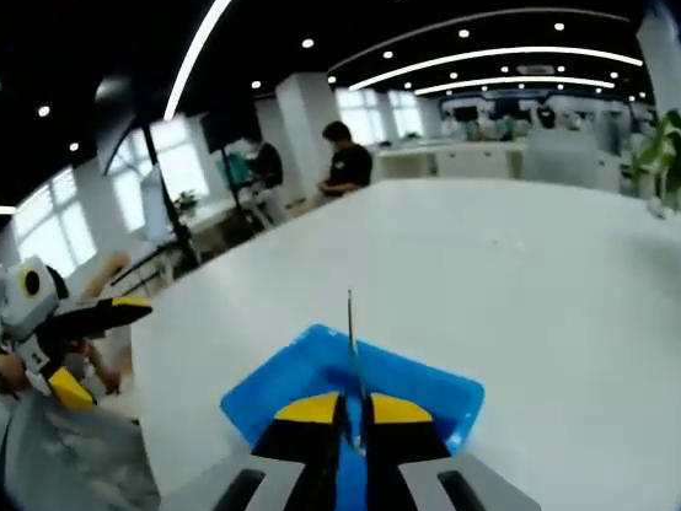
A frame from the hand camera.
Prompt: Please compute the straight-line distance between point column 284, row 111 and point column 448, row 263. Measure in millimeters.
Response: Estimated: 3967 millimetres.

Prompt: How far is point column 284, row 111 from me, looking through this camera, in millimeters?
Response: That's 3498 millimetres.

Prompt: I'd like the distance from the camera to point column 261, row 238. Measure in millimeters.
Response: It's roughly 791 millimetres from the lens.

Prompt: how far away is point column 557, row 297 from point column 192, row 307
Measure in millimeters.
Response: approx 619 millimetres

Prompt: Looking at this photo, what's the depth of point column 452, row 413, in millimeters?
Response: 149 millimetres.

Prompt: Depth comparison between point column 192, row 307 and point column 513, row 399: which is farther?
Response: The more distant is point column 192, row 307.

